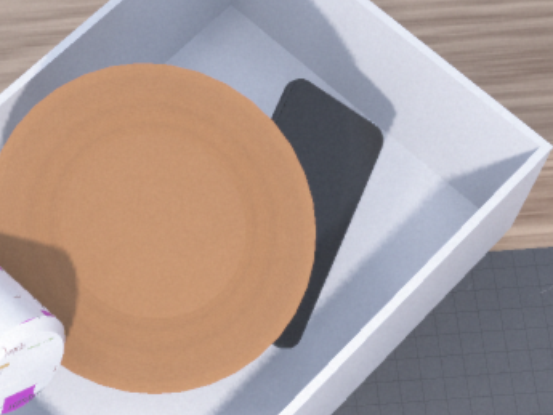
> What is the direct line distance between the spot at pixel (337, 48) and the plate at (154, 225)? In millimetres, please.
Roughly 203mm.
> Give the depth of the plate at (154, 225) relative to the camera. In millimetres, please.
Roughly 797mm.
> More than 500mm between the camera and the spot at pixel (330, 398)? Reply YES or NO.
YES.
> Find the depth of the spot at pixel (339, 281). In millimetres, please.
Roughly 907mm.
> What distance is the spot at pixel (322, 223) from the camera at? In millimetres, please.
Roughly 852mm.
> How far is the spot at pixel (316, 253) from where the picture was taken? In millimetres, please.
Roughly 848mm.
